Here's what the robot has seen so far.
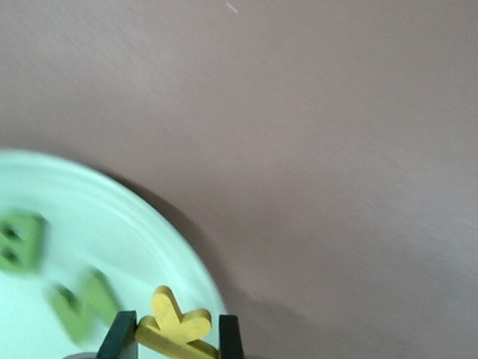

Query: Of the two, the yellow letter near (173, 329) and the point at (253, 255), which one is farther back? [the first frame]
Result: The point at (253, 255)
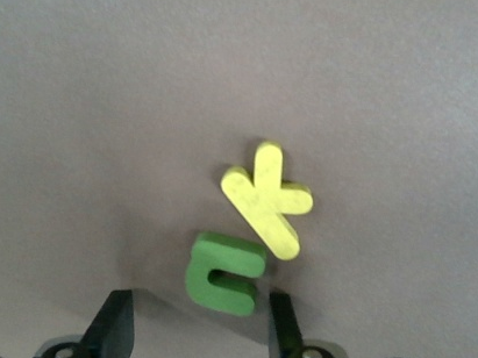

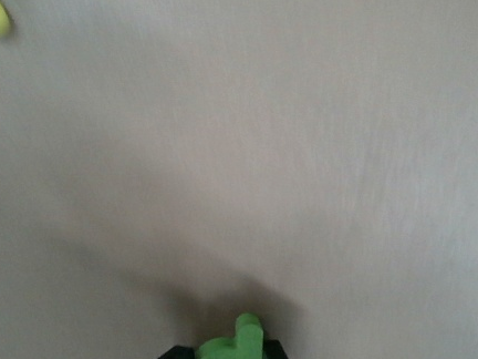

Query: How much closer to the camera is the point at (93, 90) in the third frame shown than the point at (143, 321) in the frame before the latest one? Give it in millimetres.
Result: 24 millimetres
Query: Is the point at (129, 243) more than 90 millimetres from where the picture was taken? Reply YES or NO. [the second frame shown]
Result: YES
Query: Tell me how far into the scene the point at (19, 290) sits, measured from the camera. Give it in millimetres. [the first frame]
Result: 206 millimetres
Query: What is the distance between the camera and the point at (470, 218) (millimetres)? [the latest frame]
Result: 150 millimetres
